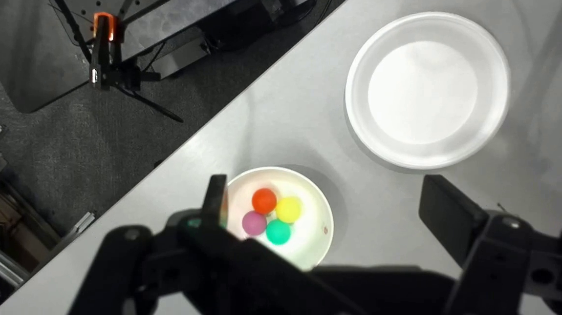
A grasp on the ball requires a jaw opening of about 4.0 centimeters.
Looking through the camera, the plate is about 52.9 centimeters away.
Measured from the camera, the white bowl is 54.7 centimeters away.
